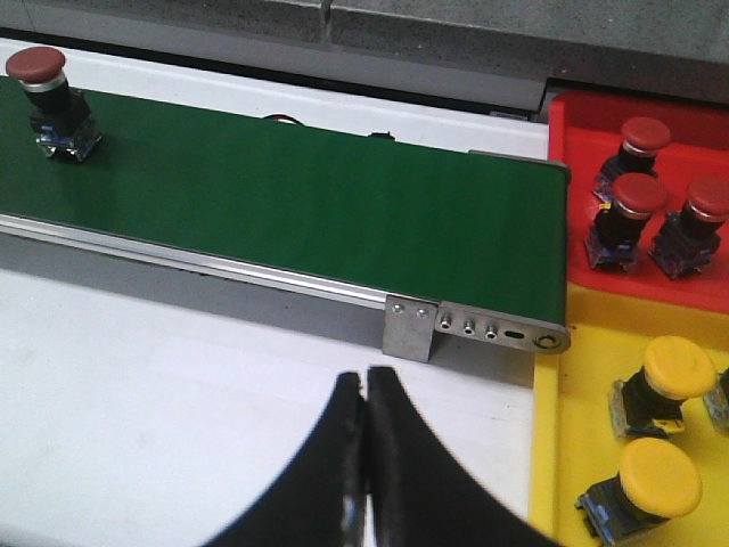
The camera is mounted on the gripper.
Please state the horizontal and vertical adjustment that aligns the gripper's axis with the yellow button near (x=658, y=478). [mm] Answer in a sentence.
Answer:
To line the gripper up with the yellow button near (x=658, y=478) in its own frame, it should move 139 millimeters to the right and 121 millimeters down.
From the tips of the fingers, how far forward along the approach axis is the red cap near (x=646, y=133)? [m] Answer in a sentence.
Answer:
The fingertips would come level with the red cap near (x=646, y=133) after a forward move of 0.354 meters.
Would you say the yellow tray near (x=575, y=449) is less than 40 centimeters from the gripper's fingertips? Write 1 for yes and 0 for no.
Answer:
1
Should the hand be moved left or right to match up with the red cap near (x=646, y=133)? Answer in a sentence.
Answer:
Relative to my fingers, the red cap near (x=646, y=133) is on my right.
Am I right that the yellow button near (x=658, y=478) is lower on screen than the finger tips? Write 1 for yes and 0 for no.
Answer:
1.
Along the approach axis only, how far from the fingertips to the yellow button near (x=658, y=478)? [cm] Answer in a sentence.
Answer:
The remaining forward travel before the fingers are even with the yellow button near (x=658, y=478) is 12.0 centimeters.
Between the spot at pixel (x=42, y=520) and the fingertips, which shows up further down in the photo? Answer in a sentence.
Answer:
The spot at pixel (x=42, y=520) is further down in the photo.
